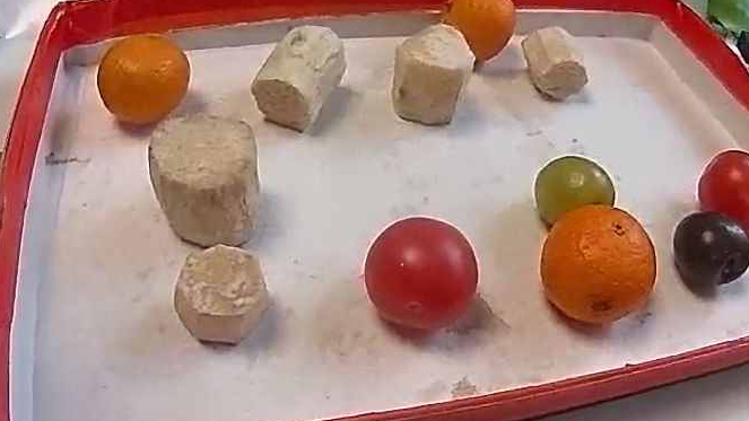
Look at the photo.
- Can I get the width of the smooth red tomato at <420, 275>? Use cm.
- 3.1 cm wide.
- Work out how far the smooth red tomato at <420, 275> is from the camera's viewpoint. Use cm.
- Approximately 18.7 cm.
